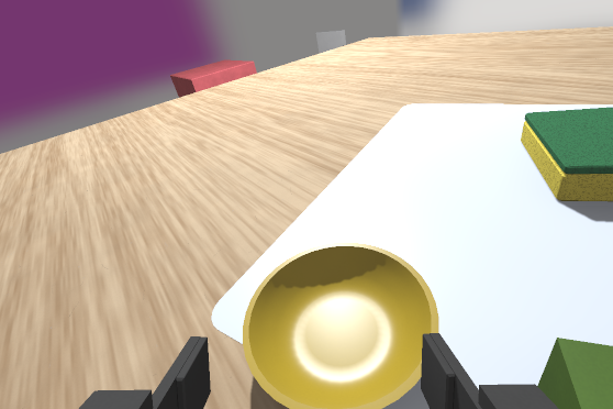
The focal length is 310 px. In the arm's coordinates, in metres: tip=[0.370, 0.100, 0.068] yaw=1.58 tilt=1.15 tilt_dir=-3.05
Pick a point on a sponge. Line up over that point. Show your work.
Sponge: at (597, 155)
Going straight down, the gripper lands at: (328, 403)
Offset right in the picture ≈ 0.181 m
Offset up in the picture ≈ 0.121 m
Picture right, in the arm's axes = (cos(yaw), sin(yaw)) = (cos(1.58), sin(1.58)) = (-0.009, 1.000)
Picture up, in the arm's axes = (-sin(yaw), cos(yaw)) = (-1.000, -0.009)
Move = offset right * picture right + offset up * picture up = 0.181 * (-0.009, 1.000) + 0.121 * (-1.000, -0.009) = (-0.123, 0.180) m
New position = tip + move = (0.370, 0.100) + (-0.123, 0.180) = (0.247, 0.280) m
Distance to move = sqrt((-0.123)^2 + 0.180^2) = 0.218 m
Already lined up (within 0.02 m)? 0.218 >= 0.02, so no
